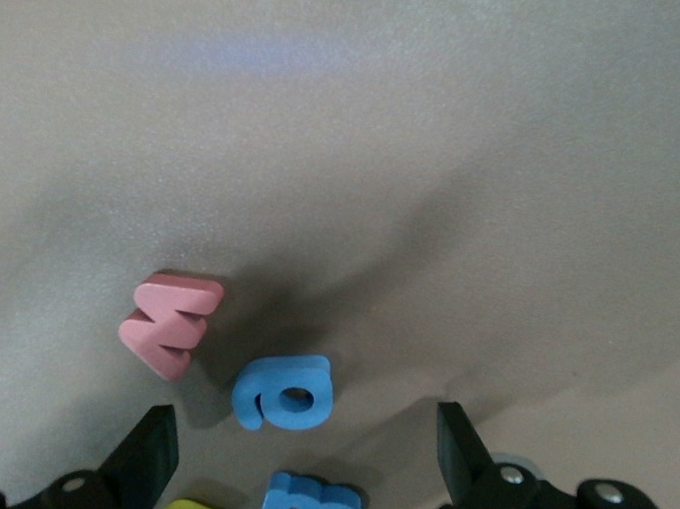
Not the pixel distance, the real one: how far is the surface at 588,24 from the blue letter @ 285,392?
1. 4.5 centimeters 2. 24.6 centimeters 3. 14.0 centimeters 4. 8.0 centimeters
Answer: 3. 14.0 centimeters
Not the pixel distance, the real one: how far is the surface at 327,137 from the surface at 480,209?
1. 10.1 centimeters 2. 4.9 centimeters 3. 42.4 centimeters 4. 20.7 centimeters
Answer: 2. 4.9 centimeters
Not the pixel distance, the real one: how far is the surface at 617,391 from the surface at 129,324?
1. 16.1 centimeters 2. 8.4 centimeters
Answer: 1. 16.1 centimeters
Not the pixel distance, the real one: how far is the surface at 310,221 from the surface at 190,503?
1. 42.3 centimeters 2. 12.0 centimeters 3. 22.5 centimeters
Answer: 2. 12.0 centimeters
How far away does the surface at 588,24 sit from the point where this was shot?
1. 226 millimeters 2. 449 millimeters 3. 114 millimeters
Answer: 3. 114 millimeters
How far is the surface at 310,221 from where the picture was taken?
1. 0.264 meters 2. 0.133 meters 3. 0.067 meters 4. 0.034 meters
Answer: 2. 0.133 meters
